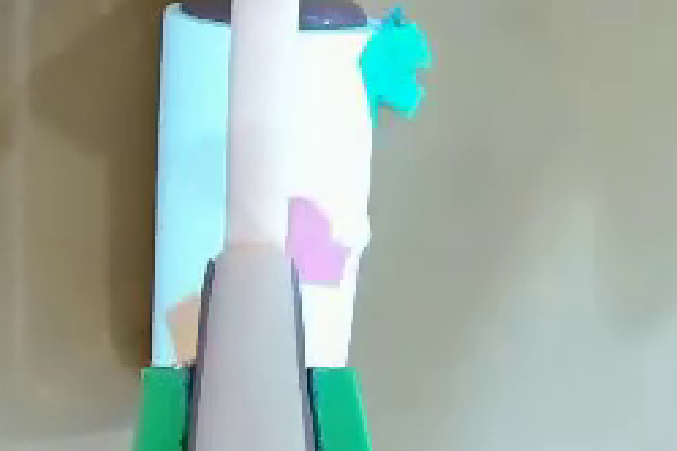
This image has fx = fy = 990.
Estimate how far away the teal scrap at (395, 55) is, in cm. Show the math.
Physical size: about 2.8 cm
Edges: (390, 108), (400, 8)
Size in the image = sqrt((400 - 390)^2 + (108 - 8)^2) = 100 px
Distance = focal length * physical size / size in the image = 990 * 2.8 / 100 = 27.7 cm
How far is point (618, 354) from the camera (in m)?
0.473
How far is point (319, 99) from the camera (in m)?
0.196
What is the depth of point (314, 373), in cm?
15.3
